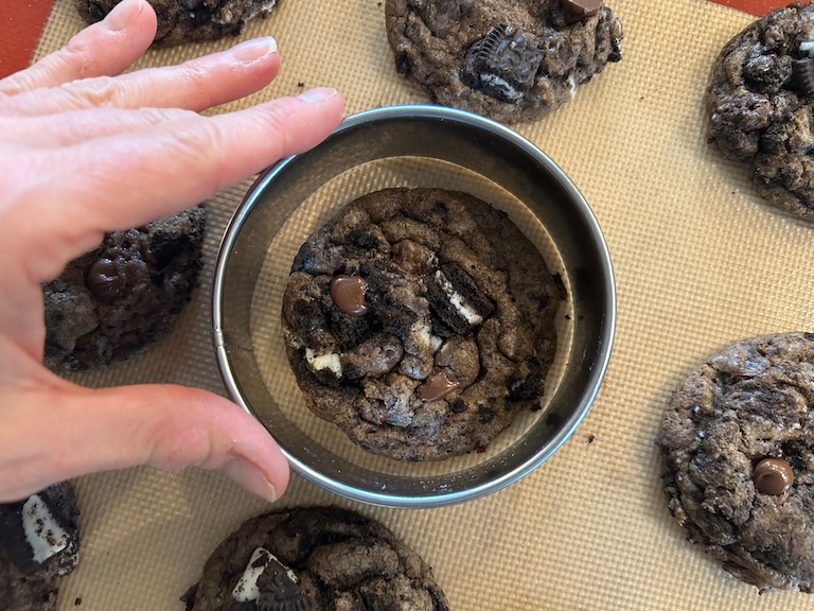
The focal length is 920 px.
Question: If you stretched a string from the chocolate cookie at (x=420, y=323) straight to the round metal cookie cutter at (x=441, y=150), how long would it be in centimetres? Format: JSON
Answer: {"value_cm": 5.2}

Question: Is the chocolate cookie at (x=420, y=323)'s width under 5cm? Format: JSON
Answer: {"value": false}

Question: Is the round metal cookie cutter more than 4cm in width? Format: JSON
Answer: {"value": true}

Question: Camera-to-round metal cookie cutter range in centimetres? Format: JSON
Answer: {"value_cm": 26.1}

